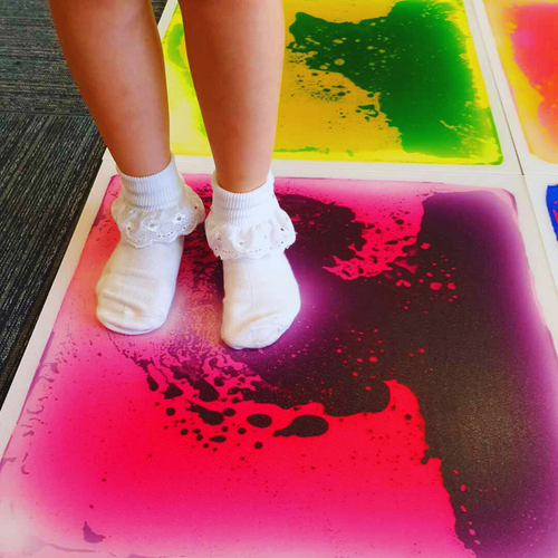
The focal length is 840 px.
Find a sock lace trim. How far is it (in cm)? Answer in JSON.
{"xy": [157, 219], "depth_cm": 79.6}
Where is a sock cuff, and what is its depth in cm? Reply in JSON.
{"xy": [153, 188], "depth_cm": 77.9}
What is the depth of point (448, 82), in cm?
103.4
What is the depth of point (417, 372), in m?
0.765
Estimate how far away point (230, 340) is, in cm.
77.6
